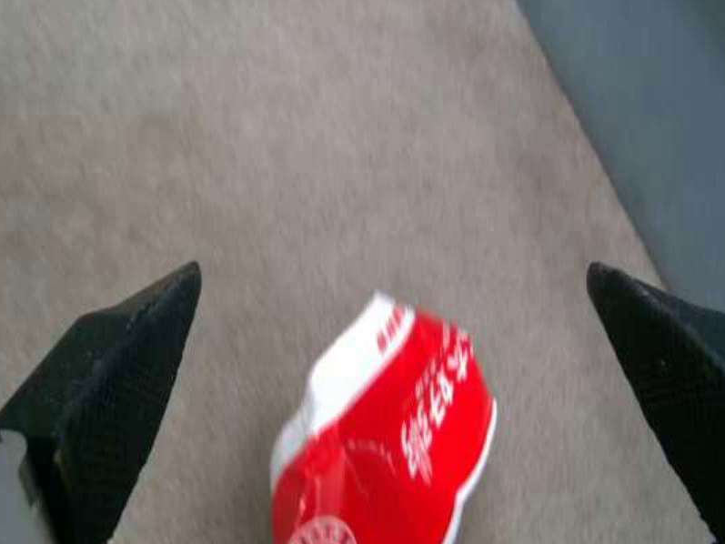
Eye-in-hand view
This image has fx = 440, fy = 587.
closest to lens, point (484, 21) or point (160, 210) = point (160, 210)
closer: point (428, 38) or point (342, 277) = point (342, 277)
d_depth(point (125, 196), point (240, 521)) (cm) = 6.5
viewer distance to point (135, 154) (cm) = 30.3
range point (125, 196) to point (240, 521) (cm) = 17.3
